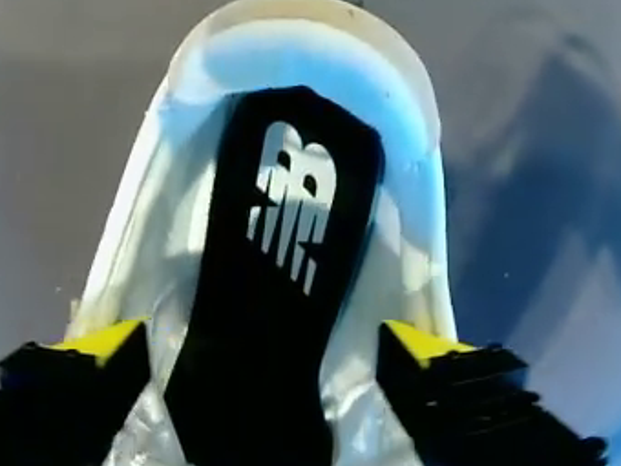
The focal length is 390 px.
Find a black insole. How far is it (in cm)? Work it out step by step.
Position in the image: (298, 165)
Endpoints: (198, 286), (339, 310)
Size in the image = sqrt((339 - 198)^2 + (310 - 286)^2) = 143 px
Real size ≈ 5.3 cm
Depth = focal length * real size / size in the image = 390 * 5.3 / 143 = 14.5 cm
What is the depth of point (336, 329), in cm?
13.7
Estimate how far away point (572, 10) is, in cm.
16.4
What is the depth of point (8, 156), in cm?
17.9
